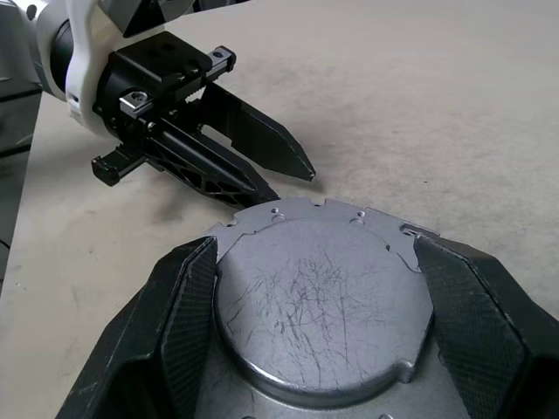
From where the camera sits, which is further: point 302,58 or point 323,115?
point 302,58

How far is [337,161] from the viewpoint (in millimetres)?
199

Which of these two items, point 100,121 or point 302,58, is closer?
point 100,121

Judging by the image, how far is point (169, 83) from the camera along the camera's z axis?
0.466 feet

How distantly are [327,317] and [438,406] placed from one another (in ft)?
0.095

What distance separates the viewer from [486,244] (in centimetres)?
14.2

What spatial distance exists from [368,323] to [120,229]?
141 mm

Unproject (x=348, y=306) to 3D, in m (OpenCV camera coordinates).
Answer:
(0.018, 0.024, 0.086)

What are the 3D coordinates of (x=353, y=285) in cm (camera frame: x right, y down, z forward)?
(2.0, 2.0, 9.1)

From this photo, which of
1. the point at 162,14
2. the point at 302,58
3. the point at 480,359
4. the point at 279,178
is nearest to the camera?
the point at 480,359

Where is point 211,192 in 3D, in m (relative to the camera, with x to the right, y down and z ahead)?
(-0.030, -0.008, 0.156)

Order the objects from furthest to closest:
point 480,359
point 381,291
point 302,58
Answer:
point 302,58
point 381,291
point 480,359

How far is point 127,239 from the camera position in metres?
0.171

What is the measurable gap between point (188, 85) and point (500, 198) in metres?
0.154

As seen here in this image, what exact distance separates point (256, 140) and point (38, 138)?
196mm

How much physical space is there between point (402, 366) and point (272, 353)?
2.9cm

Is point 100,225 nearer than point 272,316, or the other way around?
point 272,316

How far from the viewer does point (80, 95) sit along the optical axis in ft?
0.473

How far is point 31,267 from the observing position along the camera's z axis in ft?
0.536

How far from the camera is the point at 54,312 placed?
143 mm

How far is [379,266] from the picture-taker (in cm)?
9.6

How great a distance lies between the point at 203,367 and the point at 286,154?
11.1 centimetres

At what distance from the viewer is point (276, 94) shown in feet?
0.914
